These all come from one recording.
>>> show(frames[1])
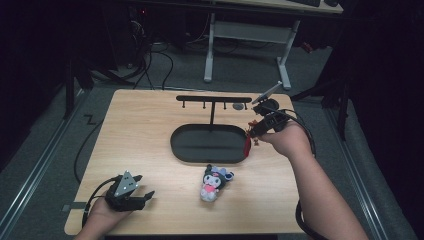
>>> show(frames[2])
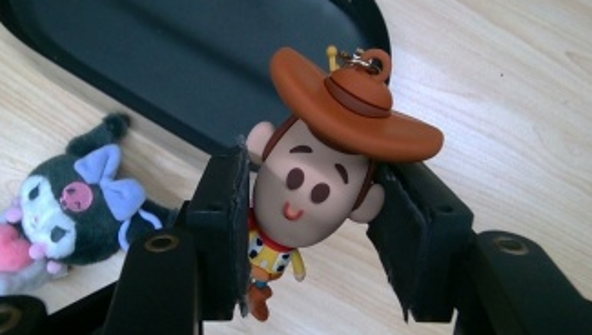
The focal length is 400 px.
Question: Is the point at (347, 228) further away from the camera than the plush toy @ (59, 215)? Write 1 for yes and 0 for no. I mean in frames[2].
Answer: 1

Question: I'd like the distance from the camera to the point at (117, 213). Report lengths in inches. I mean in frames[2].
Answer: About 9.5 inches.

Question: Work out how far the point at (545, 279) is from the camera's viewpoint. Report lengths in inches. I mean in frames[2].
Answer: About 2.5 inches.

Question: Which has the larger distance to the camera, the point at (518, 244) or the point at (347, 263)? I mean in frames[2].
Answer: The point at (347, 263).

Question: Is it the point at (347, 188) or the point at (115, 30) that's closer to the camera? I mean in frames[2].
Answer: The point at (347, 188).

